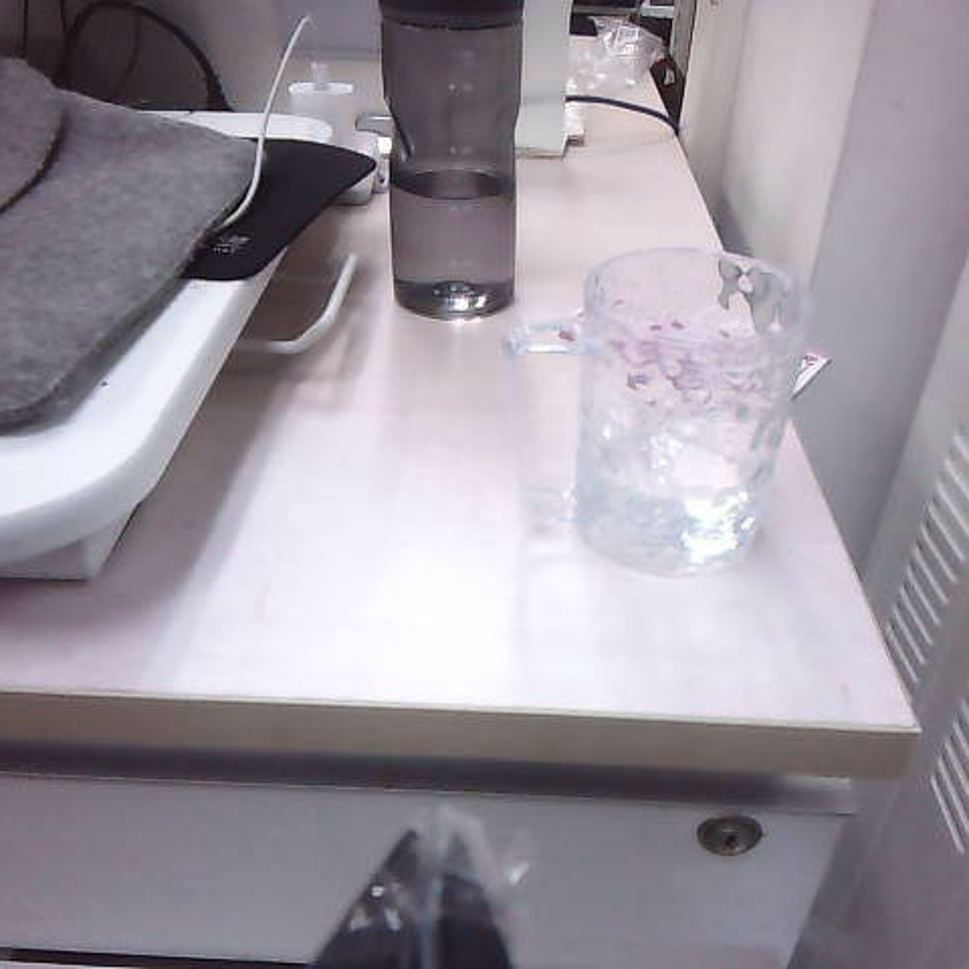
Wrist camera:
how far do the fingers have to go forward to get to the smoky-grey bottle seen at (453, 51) 419 millimeters
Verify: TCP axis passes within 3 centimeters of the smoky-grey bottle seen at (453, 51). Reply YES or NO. NO
